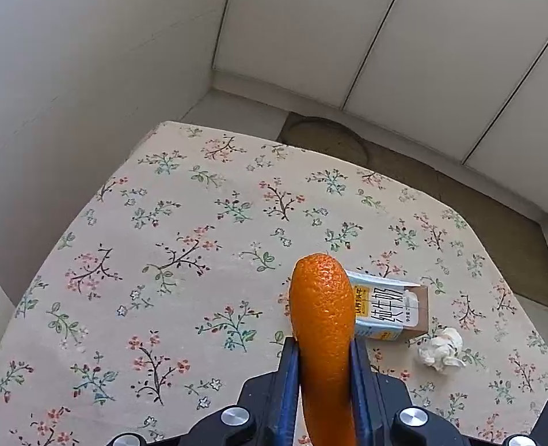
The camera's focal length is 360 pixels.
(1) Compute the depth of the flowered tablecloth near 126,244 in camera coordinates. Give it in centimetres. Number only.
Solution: 32.2
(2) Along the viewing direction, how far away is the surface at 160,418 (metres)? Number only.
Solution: 0.229
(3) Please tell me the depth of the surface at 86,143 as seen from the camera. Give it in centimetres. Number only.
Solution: 51.8
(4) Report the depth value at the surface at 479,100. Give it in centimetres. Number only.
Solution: 81.1
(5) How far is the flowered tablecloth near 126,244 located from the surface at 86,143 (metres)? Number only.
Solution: 0.300
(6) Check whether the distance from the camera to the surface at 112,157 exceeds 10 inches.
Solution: Yes
